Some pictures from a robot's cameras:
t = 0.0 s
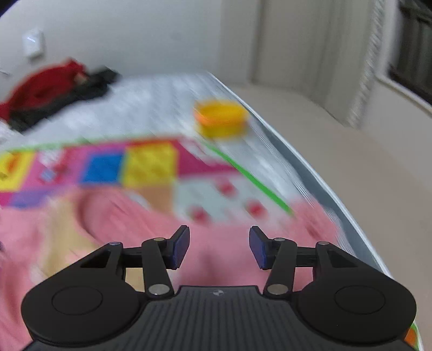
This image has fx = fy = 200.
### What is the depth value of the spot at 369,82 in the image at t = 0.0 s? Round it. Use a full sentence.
The spot at 369,82 in the image at t = 0.0 s appears at a camera distance of 72 centimeters.

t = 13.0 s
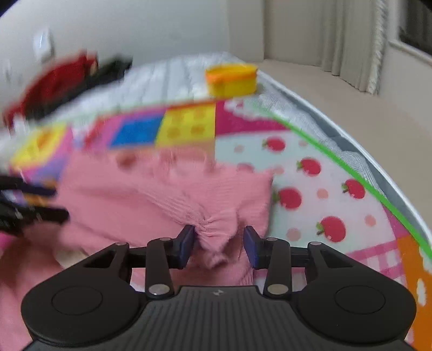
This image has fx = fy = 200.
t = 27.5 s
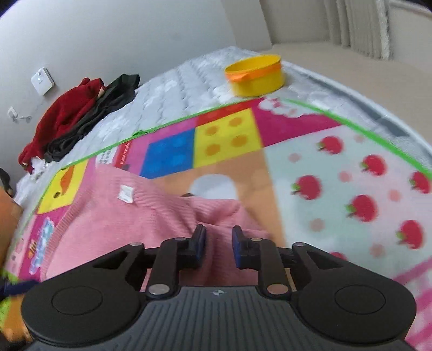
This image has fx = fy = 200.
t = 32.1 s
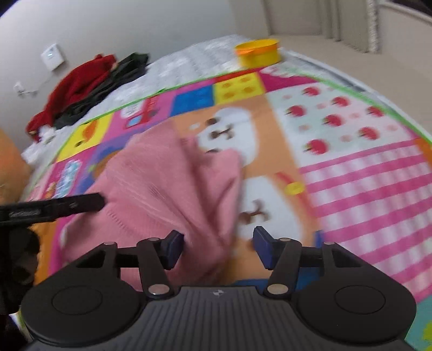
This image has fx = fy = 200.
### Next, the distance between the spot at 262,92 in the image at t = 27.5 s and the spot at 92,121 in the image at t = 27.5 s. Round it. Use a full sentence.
The distance of the spot at 262,92 in the image at t = 27.5 s from the spot at 92,121 in the image at t = 27.5 s is about 64 centimeters.

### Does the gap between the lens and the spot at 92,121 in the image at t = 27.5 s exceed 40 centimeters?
Yes.

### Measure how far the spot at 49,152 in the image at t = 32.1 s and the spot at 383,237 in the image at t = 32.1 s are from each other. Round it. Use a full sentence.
The spot at 383,237 in the image at t = 32.1 s lies at a distance from the spot at 49,152 in the image at t = 32.1 s of about 89 centimeters.

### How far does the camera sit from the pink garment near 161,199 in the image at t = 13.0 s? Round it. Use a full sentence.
Relative to the camera, the pink garment near 161,199 in the image at t = 13.0 s sits at a depth of 16 centimeters.

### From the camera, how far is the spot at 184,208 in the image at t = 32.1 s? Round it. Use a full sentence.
The distance between the lens and the spot at 184,208 in the image at t = 32.1 s is 16 centimeters.

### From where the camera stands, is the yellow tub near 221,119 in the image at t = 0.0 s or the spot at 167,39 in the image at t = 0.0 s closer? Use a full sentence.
Comparing how far the yellow tub near 221,119 in the image at t = 0.0 s and the spot at 167,39 in the image at t = 0.0 s are from the camera, the nearer is the yellow tub near 221,119 in the image at t = 0.0 s.

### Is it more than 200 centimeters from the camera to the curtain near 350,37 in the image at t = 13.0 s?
No.

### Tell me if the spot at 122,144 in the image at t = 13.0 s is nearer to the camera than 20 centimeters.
No.

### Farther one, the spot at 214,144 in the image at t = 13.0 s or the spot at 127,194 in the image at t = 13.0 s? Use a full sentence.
Checking the spot at 214,144 in the image at t = 13.0 s against the spot at 127,194 in the image at t = 13.0 s, the farther from the camera turns out to be the spot at 214,144 in the image at t = 13.0 s.

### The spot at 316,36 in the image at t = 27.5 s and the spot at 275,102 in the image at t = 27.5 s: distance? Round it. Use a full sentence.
Taking depth into account, the spot at 316,36 in the image at t = 27.5 s and the spot at 275,102 in the image at t = 27.5 s are 141 centimeters apart.

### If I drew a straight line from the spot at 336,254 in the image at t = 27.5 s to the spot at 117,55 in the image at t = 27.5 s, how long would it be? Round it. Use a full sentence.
A string stretched from the spot at 336,254 in the image at t = 27.5 s to the spot at 117,55 in the image at t = 27.5 s would measure 142 centimeters.

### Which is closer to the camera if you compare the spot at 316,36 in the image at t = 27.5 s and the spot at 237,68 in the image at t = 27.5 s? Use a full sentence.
Of the spot at 237,68 in the image at t = 27.5 s and the spot at 316,36 in the image at t = 27.5 s, the one nearer the lens is the spot at 237,68 in the image at t = 27.5 s.

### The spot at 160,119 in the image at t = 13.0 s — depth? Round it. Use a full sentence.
In camera coordinates, the spot at 160,119 in the image at t = 13.0 s has a depth of 36 centimeters.

